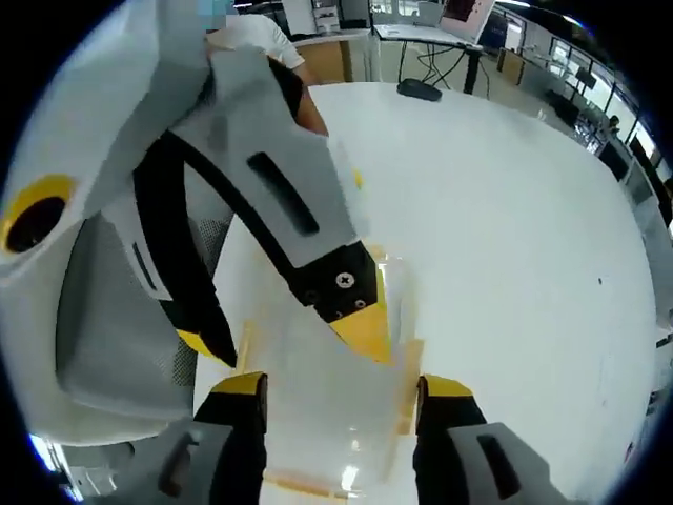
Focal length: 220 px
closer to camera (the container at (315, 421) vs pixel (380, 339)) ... Pixel (380, 339).
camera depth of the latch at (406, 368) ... 18.2cm.
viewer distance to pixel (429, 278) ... 21.2cm.
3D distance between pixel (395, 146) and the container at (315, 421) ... 36.3cm.
